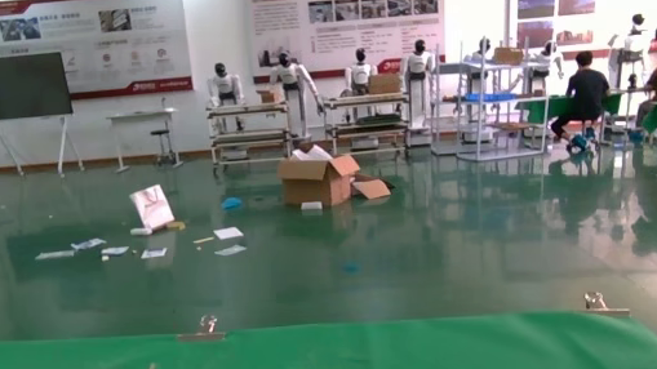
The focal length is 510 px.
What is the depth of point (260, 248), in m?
3.675
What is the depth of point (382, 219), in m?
4.204
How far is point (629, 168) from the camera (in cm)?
528.9
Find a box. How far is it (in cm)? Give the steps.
Pixel: (310, 181)
Endpoints: (283, 183), (350, 180)
Apparent size = √((350 − 283)² + (183 − 180)²) = 67 px
Physical size ≈ 58.7 cm
Depth = focal length × physical size / apparent size = 510 × 58.7 / 67 = 446.8 cm
